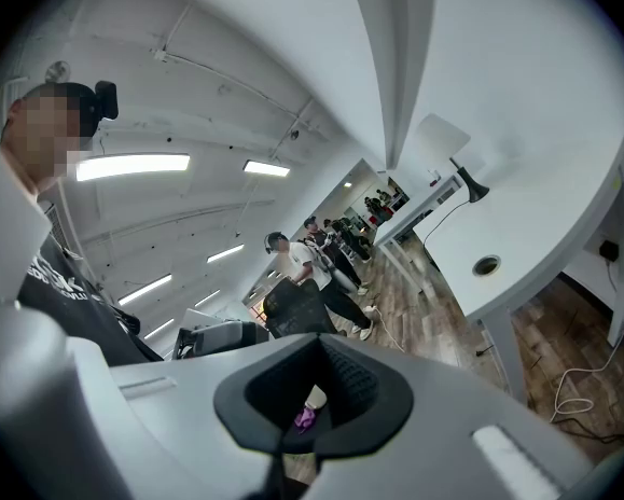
Of the two, the spot at [457, 200] and the spot at [417, 274], which one is farther back?
=> The spot at [417, 274] is the more distant one.
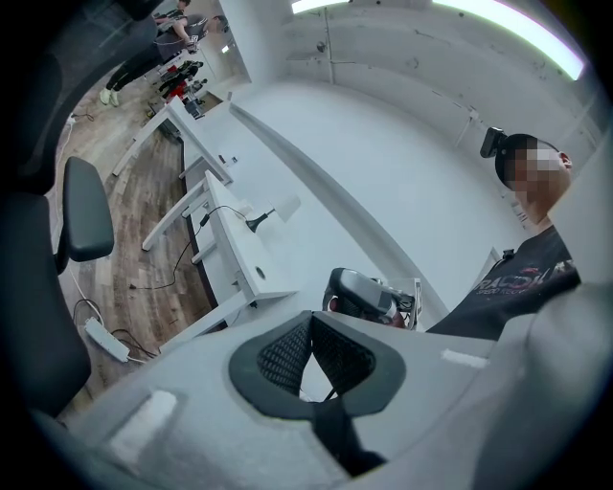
Of the two, the spot at [179, 219] and the spot at [421, 167], which one is farther back?
=> The spot at [179, 219] is the more distant one.
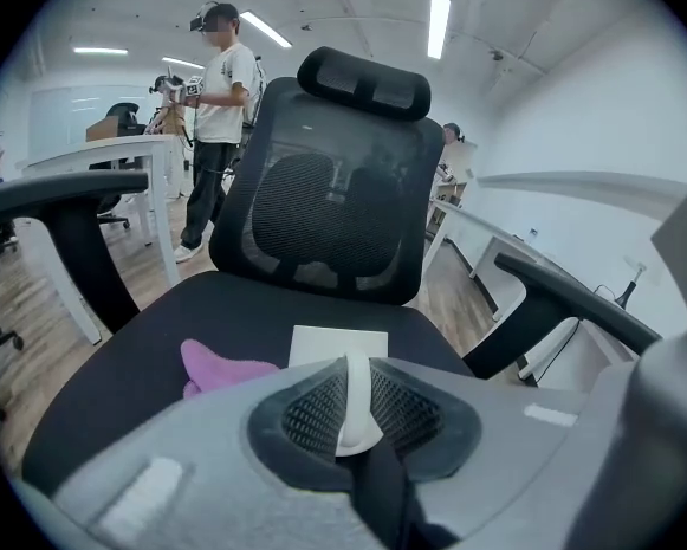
Of the two, the spot at [410, 312] and the spot at [420, 292], which one is farther back?
=> The spot at [420, 292] is the more distant one.
